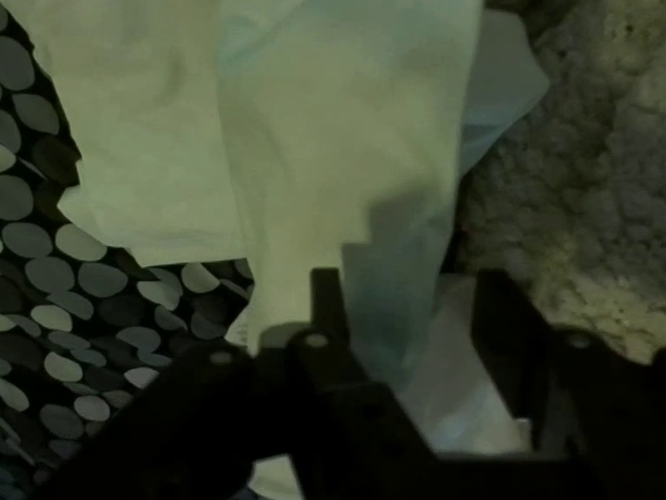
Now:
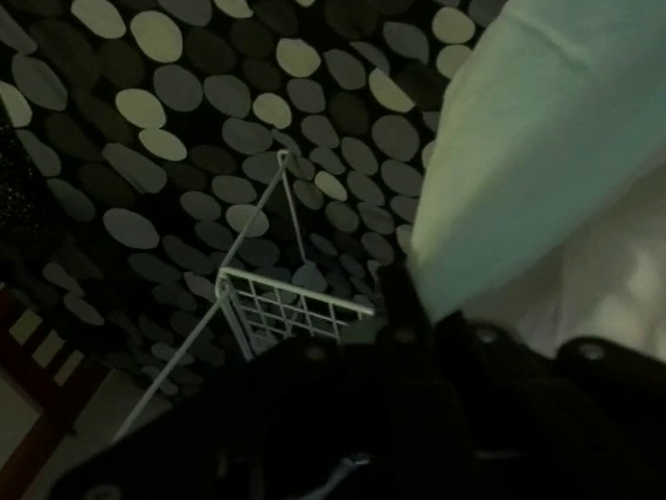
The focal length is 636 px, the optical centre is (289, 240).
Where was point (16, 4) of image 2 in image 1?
out of view
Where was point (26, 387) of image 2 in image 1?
out of view
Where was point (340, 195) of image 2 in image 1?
out of view
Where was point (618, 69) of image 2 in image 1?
out of view
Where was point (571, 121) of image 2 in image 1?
out of view
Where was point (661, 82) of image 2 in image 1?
out of view
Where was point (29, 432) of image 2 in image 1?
out of view
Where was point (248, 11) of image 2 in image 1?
out of view
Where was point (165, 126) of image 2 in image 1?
out of view
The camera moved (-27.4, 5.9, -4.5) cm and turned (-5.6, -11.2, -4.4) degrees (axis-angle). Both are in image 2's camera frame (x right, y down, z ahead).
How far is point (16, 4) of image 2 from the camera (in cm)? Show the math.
In image 1: out of view, so can't triangulate
Depth ≈ 68.1 cm
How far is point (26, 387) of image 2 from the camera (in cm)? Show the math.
In image 1: out of view, so can't triangulate
Depth ≈ 151.6 cm
